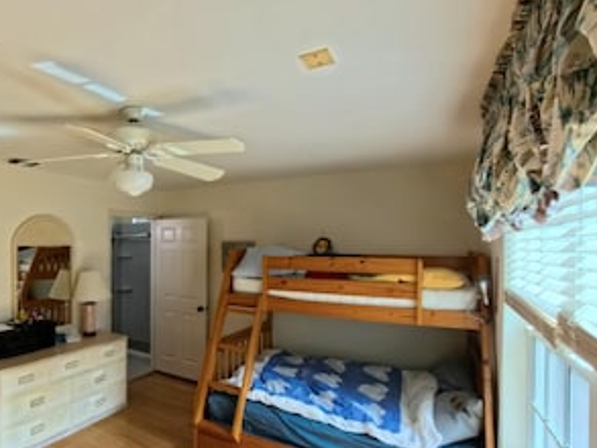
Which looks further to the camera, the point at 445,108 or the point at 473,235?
the point at 473,235

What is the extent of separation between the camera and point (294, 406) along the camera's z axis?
8.89 ft

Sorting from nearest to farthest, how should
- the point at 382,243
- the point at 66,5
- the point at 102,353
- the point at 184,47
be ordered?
the point at 66,5
the point at 184,47
the point at 102,353
the point at 382,243

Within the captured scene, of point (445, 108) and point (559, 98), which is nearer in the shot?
point (559, 98)

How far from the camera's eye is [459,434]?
2.55 meters

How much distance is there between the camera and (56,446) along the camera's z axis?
285cm

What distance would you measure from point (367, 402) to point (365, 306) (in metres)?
0.59

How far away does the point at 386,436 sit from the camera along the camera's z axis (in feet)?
8.21

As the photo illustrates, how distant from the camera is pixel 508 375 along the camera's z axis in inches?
101

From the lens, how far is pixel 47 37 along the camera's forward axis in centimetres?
123

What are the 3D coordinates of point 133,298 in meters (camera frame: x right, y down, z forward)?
(-2.23, 0.99, 5.40)

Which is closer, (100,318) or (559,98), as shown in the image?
(559,98)

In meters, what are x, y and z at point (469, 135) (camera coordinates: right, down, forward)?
(0.92, -0.50, 2.91)

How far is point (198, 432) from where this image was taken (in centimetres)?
286

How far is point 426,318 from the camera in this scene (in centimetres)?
272

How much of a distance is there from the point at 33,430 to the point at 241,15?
3087 mm

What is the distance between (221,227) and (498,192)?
10.7 feet

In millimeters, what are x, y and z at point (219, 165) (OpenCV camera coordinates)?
(-664, -440, 3363)

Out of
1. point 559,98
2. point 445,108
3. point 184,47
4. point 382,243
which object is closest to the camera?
point 559,98

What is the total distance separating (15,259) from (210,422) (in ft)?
6.69

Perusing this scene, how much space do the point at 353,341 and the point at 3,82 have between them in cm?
329

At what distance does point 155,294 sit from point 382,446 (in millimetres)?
3092

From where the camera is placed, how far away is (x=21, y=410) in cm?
265
